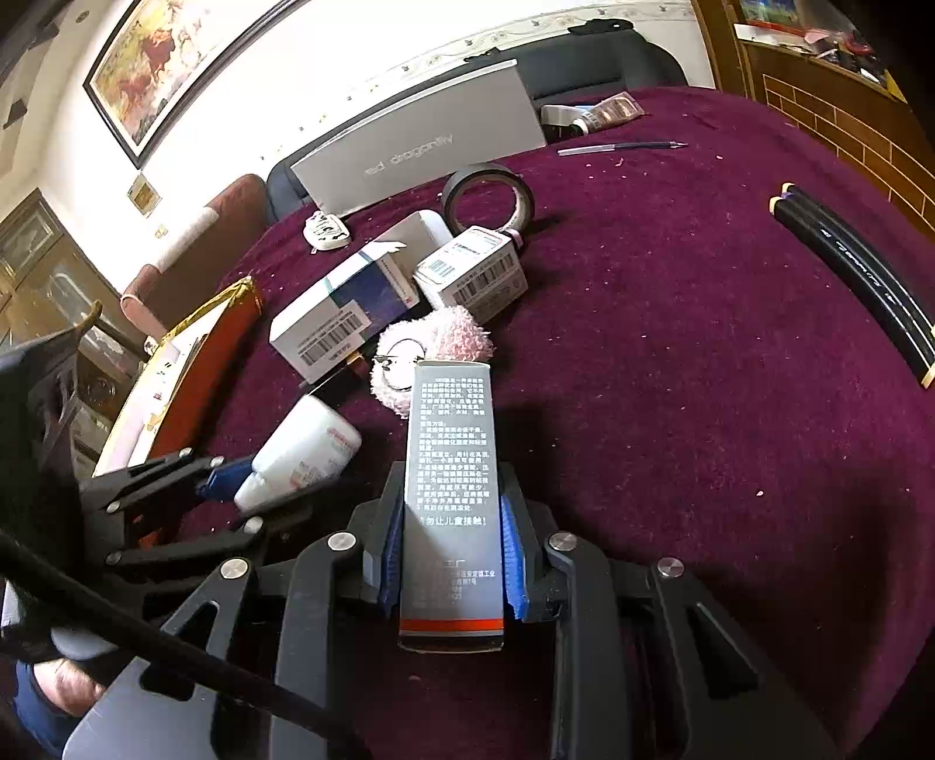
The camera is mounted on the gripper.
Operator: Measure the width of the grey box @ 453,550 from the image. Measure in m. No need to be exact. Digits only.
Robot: 0.03
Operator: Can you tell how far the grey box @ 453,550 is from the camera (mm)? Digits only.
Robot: 89
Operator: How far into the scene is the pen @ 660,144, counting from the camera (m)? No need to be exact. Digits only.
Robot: 0.23
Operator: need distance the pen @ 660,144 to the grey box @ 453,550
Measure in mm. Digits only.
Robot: 352
